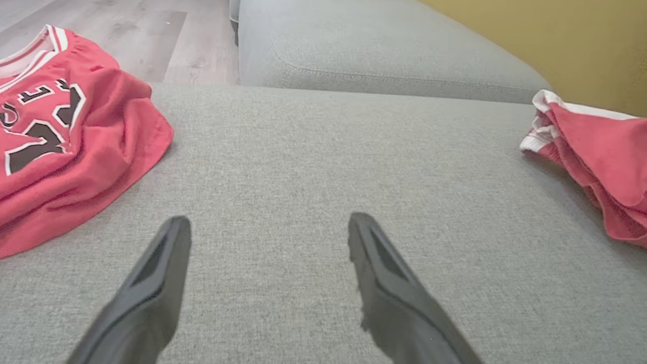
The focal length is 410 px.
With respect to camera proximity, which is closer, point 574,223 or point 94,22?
point 574,223

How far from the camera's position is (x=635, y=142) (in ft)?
1.119

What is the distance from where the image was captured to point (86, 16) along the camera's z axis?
190.0 cm

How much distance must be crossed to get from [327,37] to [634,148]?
54.5 centimetres

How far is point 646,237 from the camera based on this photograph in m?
0.288

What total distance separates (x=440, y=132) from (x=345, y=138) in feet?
0.333

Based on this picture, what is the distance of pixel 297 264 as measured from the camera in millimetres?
237

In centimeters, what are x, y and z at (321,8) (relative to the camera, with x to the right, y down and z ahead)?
(-0.7, -39.9, 95.0)

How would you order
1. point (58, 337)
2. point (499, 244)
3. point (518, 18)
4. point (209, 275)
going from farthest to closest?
point (518, 18) → point (499, 244) → point (209, 275) → point (58, 337)

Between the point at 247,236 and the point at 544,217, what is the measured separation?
22.0cm

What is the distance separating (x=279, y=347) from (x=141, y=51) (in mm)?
1692

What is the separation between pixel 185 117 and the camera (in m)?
0.366

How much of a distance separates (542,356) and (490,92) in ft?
2.109

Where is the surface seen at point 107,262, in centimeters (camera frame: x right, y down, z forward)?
(-12.1, 4.5, 21.2)

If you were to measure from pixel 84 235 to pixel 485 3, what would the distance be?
1.184 metres

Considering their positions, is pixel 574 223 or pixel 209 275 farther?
pixel 574 223

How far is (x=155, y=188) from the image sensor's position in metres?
0.269

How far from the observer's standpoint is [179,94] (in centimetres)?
41.7

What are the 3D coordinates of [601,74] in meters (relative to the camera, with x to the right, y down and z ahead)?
(0.500, -0.193, 0.799)

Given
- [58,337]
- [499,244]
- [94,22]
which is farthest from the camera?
[94,22]

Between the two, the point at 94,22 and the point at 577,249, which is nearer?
the point at 577,249

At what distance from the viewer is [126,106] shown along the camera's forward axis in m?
0.291

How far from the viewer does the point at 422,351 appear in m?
0.070
